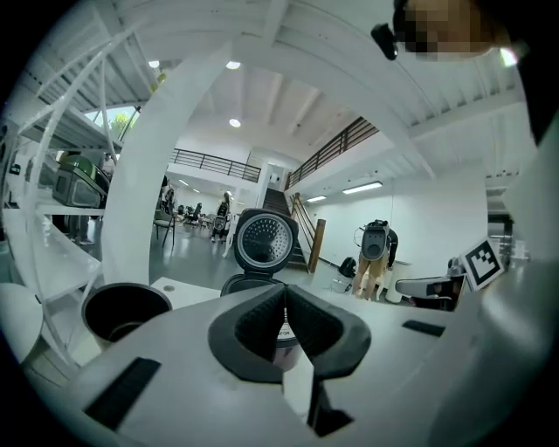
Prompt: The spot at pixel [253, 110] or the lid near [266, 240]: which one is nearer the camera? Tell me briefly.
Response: Should be the lid near [266, 240].

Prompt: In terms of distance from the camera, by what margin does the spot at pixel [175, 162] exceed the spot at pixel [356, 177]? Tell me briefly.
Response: About 1.79 m further away.

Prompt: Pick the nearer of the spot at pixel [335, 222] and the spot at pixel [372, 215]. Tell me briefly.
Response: The spot at pixel [372, 215], I think.

